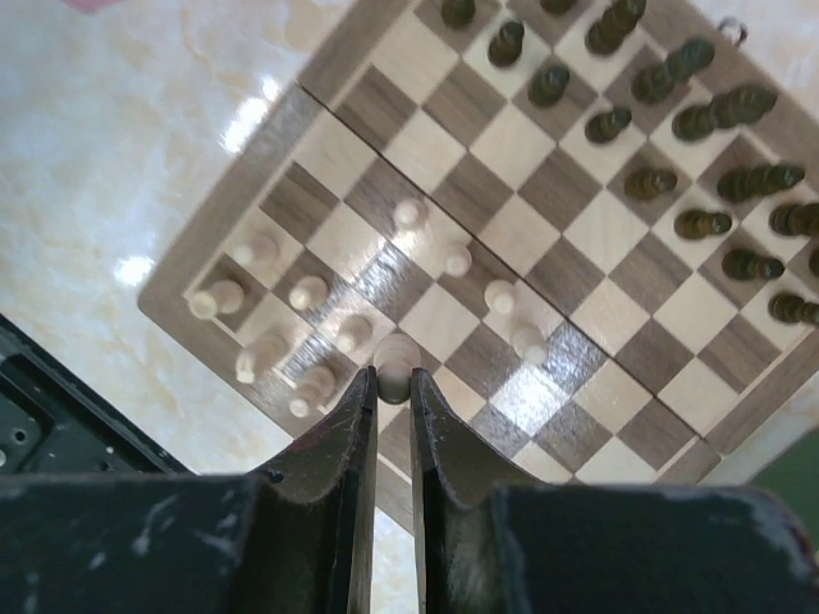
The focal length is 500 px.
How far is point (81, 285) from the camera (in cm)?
29.0
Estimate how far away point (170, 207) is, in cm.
27.9
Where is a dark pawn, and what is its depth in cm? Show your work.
Location: (744, 265)
Endpoints: (722, 264), (782, 264)
Apparent span = 782 - 722 = 60 px
True span ≈ 2.7 cm
Distance = focal length * true span / apparent span = 500 * 2.7 / 60 = 22.5 cm
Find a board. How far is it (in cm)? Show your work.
Location: (669, 363)
Endpoints: (177, 241), (806, 241)
Apparent span = 806 - 177 = 629 px
True span ≈ 31.2 cm
Distance = focal length * true span / apparent span = 500 * 31.2 / 629 = 24.8 cm
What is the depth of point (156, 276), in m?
0.261
